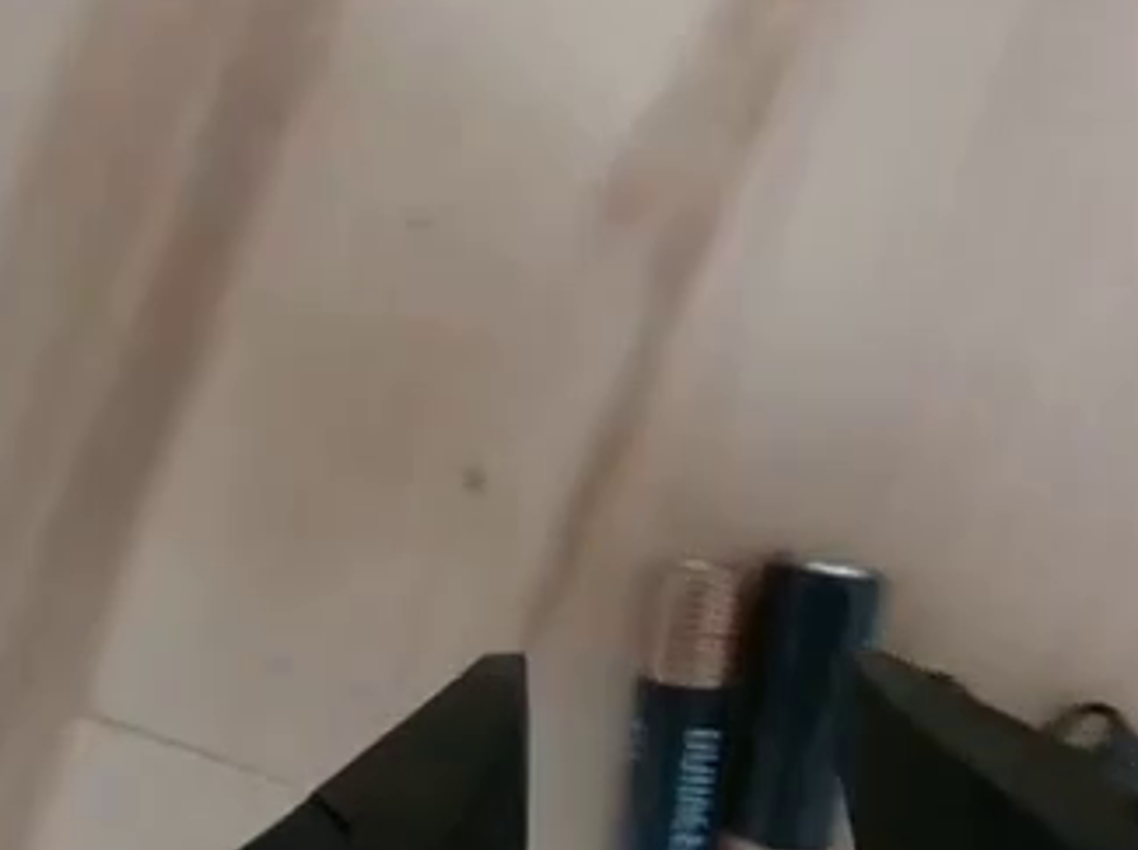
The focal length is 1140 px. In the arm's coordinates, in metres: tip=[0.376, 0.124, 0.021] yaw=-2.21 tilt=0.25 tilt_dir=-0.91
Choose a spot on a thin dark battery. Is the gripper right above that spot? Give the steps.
Thin dark battery: at (681, 722)
Where the gripper would land: (658, 639)
Gap right in the picture: about 0.002 m
Gap up in the picture: about -0.010 m
Picture right, in the arm's axes = (cos(yaw), sin(yaw)) = (cos(-2.21), sin(-2.21)) = (-0.597, -0.803)
Picture up, in the arm's axes = (-sin(yaw), cos(yaw)) = (0.803, -0.597)
Move = gap right * picture right + gap up * picture up = 0.002 * (-0.597, -0.803) + (-0.010) * (0.803, -0.597) = (-0.009, 0.004) m
Target = tip + move = (0.376, 0.124) + (-0.009, 0.004) = (0.367, 0.128) m
Length of the move = sqrt((-0.009)^2 + 0.004^2) = 0.010 m
Lined up (within 0.02 m)? 0.010 < 0.02, so yes
